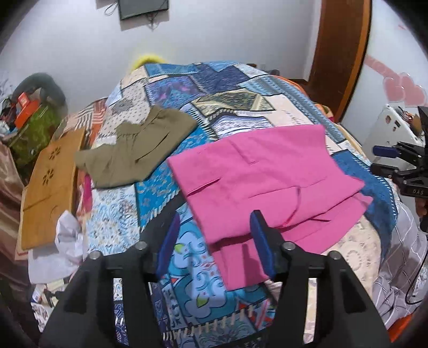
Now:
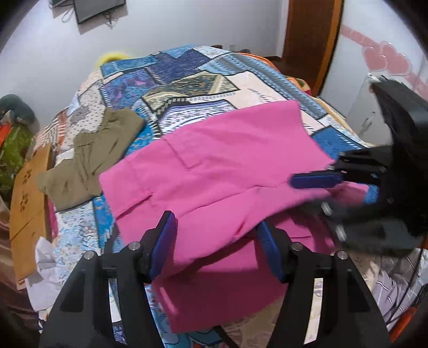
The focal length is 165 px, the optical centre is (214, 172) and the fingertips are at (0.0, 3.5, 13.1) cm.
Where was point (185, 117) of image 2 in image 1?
[235, 126]
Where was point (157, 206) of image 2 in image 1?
[225, 188]
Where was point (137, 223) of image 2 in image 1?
[208, 200]
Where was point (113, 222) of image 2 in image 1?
[164, 202]
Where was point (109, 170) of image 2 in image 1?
[176, 156]
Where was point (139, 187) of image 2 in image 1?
[209, 172]
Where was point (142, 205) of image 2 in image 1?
[212, 185]
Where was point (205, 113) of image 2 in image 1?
[250, 125]
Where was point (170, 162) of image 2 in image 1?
[234, 156]
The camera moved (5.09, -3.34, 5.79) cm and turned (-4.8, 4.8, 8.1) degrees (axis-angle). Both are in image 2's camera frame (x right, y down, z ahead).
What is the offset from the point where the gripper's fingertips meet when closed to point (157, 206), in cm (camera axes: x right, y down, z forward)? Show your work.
In image 1: (225, 188)
Lens distortion: too large to triangulate
Depth ≈ 15.0 cm
Right of the camera ≈ -5.6 cm
Down from the camera ≈ 3.2 cm
Offset = (right, down, depth) − fingertips = (-5.6, 3.2, 15.0) − (0.0, 3.5, 13.1) = (-5.6, -0.3, 1.9) cm
If I closed now, would that point be between the fingertips? no
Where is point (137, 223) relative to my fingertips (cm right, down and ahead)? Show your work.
In image 1: (208, 200)
Lens distortion: too large to triangulate
Depth ≈ 14.3 cm
Right of the camera ≈ -7.6 cm
Down from the camera ≈ 5.0 cm
Offset = (right, down, depth) − fingertips = (-7.6, 5.0, 14.3) − (0.0, 3.5, 13.1) = (-7.6, 1.5, 1.2) cm
If I closed now, would that point be between the fingertips? no
